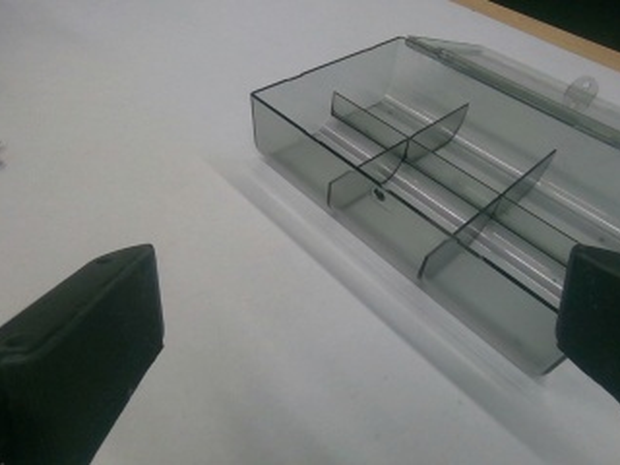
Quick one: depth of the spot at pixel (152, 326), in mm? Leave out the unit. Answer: 83
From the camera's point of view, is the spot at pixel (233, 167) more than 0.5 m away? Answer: no
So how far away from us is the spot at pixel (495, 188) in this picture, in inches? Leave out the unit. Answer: 10
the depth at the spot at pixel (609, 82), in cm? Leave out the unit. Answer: 34
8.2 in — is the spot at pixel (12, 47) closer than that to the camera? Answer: no
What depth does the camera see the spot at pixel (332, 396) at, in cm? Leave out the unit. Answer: 16
